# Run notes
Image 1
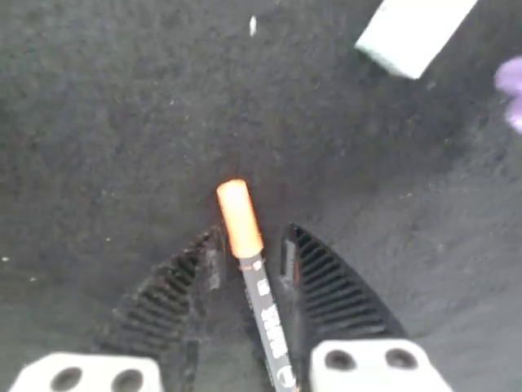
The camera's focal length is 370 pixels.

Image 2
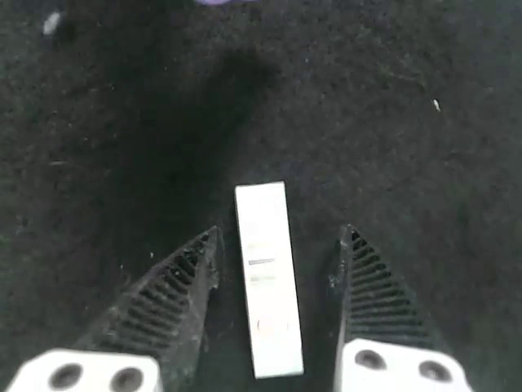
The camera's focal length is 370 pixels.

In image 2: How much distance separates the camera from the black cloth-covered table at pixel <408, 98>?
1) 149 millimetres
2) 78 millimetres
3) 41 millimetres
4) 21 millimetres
1) 149 millimetres
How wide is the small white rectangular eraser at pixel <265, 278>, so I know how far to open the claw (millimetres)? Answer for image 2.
17 millimetres
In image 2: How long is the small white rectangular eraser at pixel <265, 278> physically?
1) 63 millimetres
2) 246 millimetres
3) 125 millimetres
1) 63 millimetres
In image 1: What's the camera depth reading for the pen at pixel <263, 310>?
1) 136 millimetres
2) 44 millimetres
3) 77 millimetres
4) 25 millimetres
1) 136 millimetres
